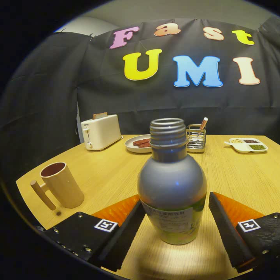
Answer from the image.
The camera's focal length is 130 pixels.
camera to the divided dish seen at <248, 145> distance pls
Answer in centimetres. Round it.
35
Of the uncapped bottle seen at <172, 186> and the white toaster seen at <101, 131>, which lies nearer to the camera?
uncapped bottle
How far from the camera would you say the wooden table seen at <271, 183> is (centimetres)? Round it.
15
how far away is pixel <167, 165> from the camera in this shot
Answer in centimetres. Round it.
9
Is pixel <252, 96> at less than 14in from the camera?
no
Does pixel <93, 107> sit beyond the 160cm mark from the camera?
no
